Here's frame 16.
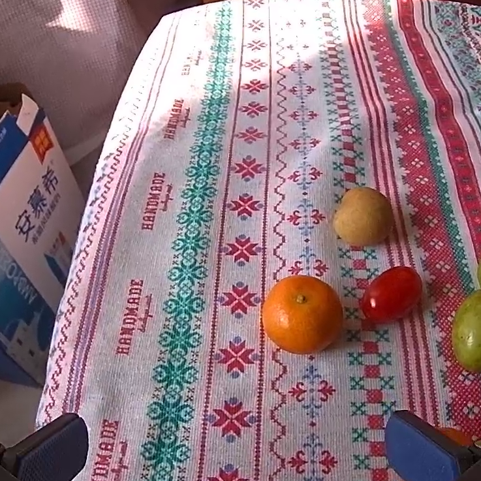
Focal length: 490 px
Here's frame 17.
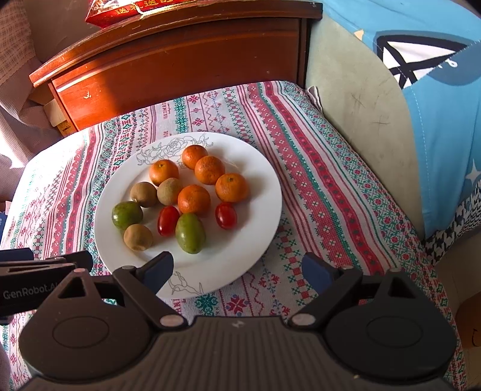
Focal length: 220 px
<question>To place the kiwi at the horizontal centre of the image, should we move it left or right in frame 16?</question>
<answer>left</answer>
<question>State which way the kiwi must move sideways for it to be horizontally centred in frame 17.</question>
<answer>right</answer>
